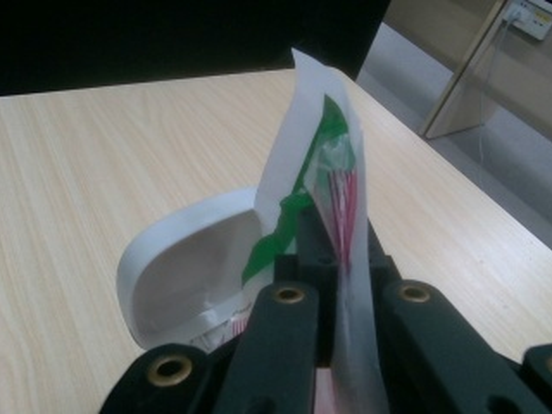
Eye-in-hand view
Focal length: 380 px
Is point x=487, y=163 more distant from the camera than 100 centimetres? Return a boolean.
Answer: true
Tell me if the white container near x=187, y=266 is beyond 8 centimetres from the camera. Return a boolean.
Answer: true
How far is point x=92, y=154 from where the picture was taken? No need to be exact. Tell me briefly.
Answer: 38 centimetres from the camera.
In this picture, how far from the camera is point x=12, y=330? No need to be exact. Tell me briefly.
Answer: 26 centimetres or so.
How far is point x=83, y=340 away from the white container near x=187, y=266? No need to be exact. Tell me briefly.
Answer: ~17 centimetres
